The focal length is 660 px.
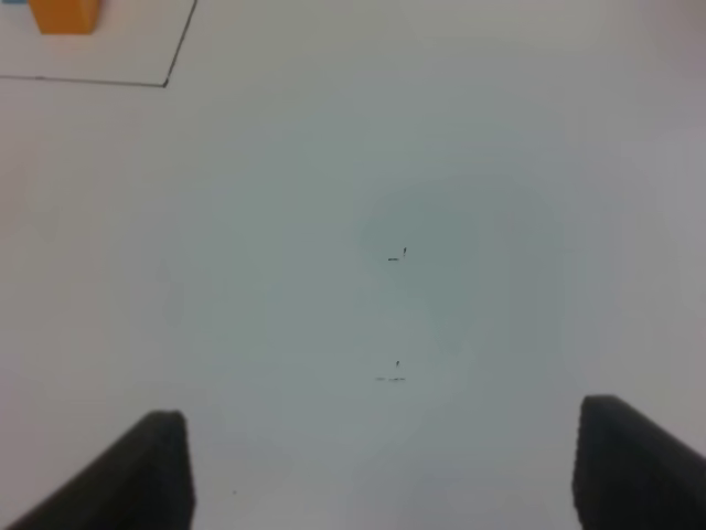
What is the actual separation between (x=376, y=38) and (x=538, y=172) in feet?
0.622

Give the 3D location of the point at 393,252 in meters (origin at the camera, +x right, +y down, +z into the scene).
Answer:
(0.028, -0.011, 0.429)

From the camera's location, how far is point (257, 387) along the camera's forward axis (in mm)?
377

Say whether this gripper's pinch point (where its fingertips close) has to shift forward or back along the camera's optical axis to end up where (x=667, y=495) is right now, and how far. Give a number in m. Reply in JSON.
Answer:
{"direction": "back", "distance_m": 0.032}

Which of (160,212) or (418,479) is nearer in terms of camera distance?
(418,479)

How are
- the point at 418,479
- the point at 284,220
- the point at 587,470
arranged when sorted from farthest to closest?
the point at 284,220, the point at 418,479, the point at 587,470

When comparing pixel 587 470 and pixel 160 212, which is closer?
pixel 587 470

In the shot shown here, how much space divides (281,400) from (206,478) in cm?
5.6

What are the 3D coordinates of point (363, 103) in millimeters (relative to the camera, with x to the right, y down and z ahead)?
(10, -128, 512)

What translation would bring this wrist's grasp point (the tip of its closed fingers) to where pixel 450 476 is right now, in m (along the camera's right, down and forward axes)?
(0.047, 0.077, 0.227)

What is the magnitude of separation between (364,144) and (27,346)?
259 millimetres

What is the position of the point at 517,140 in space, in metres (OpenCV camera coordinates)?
(0.122, -0.094, 0.486)

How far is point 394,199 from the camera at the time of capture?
0.455 m

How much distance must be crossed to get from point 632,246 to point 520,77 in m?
0.174

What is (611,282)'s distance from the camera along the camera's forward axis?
41.4 centimetres

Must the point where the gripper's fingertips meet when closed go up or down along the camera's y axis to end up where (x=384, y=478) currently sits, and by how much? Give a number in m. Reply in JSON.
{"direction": "down", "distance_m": 0.078}

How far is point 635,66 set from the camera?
533mm

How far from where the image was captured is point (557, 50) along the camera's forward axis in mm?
546

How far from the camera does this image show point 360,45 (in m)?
0.552

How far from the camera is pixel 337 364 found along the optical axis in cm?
38.4

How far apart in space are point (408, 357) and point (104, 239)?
8.42 inches

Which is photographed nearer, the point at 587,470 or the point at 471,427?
the point at 587,470

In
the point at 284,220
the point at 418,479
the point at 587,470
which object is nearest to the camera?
the point at 587,470

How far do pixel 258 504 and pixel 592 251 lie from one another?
0.256m

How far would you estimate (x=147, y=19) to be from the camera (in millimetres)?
575

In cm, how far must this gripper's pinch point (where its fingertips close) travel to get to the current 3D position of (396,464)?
24.3

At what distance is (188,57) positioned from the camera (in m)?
0.545
